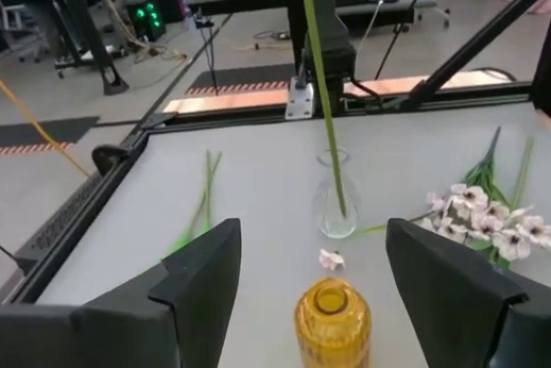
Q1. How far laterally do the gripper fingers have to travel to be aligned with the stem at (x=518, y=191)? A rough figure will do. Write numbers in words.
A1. two hundred ninety millimetres right

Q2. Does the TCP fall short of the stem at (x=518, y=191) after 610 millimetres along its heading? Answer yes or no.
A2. no

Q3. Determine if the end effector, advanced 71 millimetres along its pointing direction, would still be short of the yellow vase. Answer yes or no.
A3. yes

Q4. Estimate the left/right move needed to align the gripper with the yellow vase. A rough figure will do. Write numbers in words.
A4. twenty-five millimetres right

